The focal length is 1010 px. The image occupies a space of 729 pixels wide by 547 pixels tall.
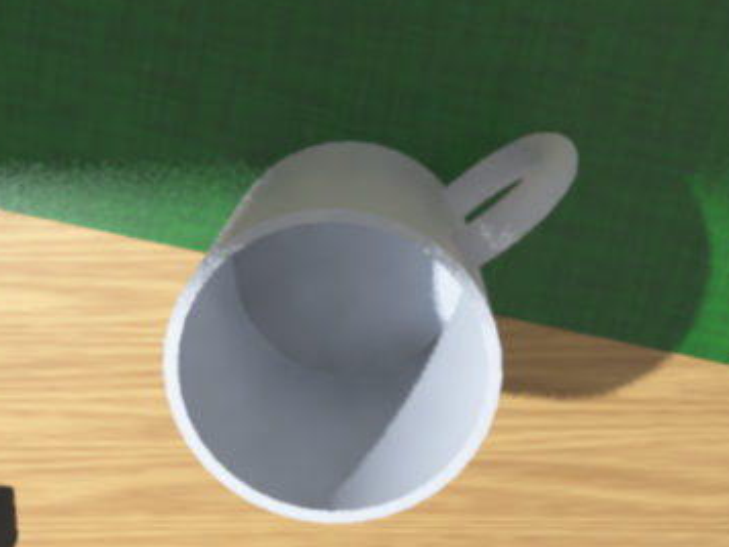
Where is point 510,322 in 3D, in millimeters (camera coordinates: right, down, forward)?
(47, 16, 323)

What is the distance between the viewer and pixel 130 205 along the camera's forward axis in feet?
1.03

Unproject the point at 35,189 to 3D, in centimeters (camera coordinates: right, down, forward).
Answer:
(-10.2, -2.6, 31.5)

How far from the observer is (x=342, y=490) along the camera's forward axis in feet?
0.83

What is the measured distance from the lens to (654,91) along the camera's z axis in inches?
11.81

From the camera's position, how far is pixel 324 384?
12.44 inches

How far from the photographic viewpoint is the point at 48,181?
1.029 feet

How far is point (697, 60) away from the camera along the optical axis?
0.30 metres

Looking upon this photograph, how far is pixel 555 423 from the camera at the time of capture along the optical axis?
333mm

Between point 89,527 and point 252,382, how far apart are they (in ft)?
0.34

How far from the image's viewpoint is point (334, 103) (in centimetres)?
30.4

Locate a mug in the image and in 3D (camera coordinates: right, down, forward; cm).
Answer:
(353, 326), at (-0.3, 1.7, 32.0)
